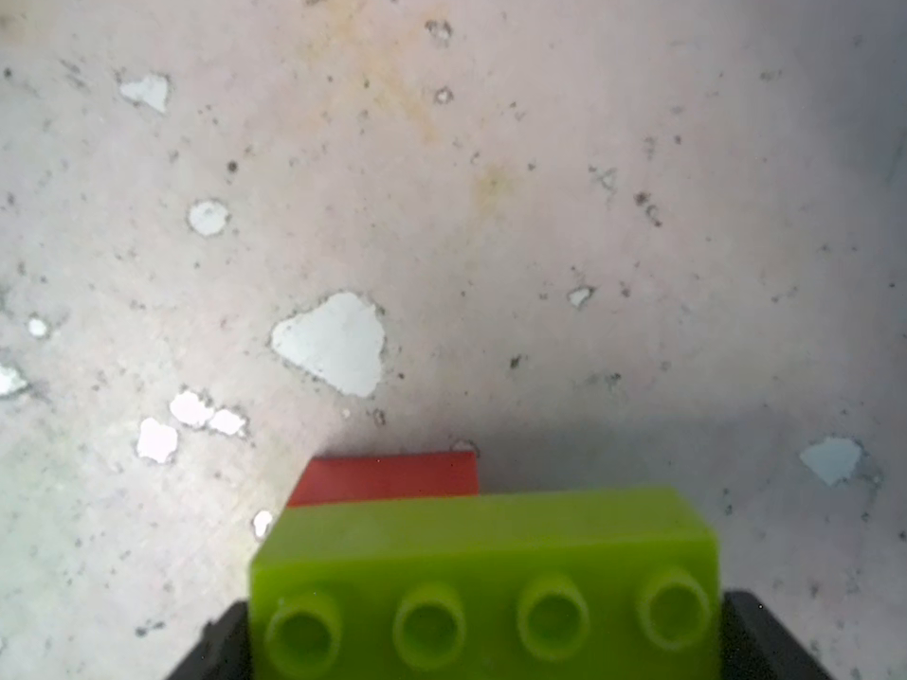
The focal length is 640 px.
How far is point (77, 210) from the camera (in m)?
0.118
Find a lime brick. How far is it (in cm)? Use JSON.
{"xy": [482, 644], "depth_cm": 8.5}
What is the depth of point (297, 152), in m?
0.120
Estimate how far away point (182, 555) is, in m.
0.123
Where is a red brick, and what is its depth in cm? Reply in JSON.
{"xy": [392, 478], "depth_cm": 11.6}
